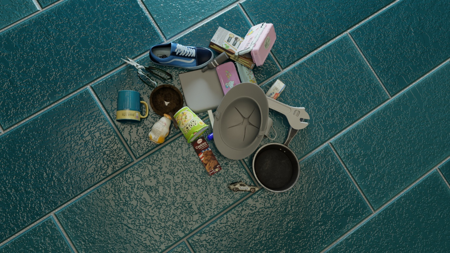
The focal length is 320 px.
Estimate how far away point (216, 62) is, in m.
1.198
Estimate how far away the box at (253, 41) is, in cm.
122.6
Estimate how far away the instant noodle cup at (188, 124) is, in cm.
117.9
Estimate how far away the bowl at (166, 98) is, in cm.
118.7
